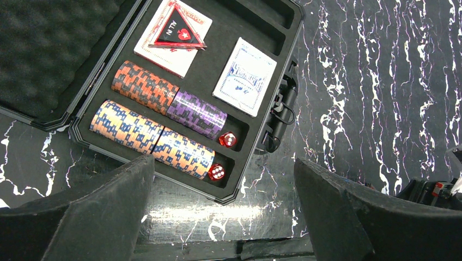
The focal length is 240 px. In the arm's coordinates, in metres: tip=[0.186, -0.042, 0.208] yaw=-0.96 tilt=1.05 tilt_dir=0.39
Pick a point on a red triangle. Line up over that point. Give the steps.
Red triangle: at (175, 35)
Where the gripper would land: (183, 162)
Error right in the picture ≈ -0.014 m
Error up in the picture ≈ 0.154 m
Picture right, in the arm's axes = (cos(yaw), sin(yaw)) = (cos(-0.96), sin(-0.96)) = (0.574, -0.819)
Picture up, in the arm's axes = (-sin(yaw), cos(yaw)) = (0.819, 0.574)
Move = error right × picture right + error up × picture up = -0.014 × (0.574, -0.819) + 0.154 × (0.819, 0.574) = (0.118, 0.100) m
Goal = tip + move = (0.186, -0.042) + (0.118, 0.100) = (0.304, 0.058) m
Distance to move = √(0.118² + 0.100²) = 0.155 m
Already lined up (within 0.02 m)? 0.155 ≥ 0.02, so no
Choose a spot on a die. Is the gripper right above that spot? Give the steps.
Die: at (228, 141)
Where the gripper would land: (183, 162)
Error right in the picture ≈ 0.063 m
Error up in the picture ≈ 0.028 m
Picture right, in the arm's axes = (cos(yaw), sin(yaw)) = (cos(-0.96), sin(-0.96)) = (0.574, -0.819)
Picture up, in the arm's axes = (-sin(yaw), cos(yaw)) = (0.819, 0.574)
Move = error right × picture right + error up × picture up = 0.063 × (0.574, -0.819) + 0.028 × (0.819, 0.574) = (0.059, -0.036) m
Goal = tip + move = (0.186, -0.042) + (0.059, -0.036) = (0.245, -0.078) m
Distance to move = √(0.059² + (-0.036)²) = 0.069 m
Lined up (within 0.02 m)? 0.069 ≥ 0.02, so no
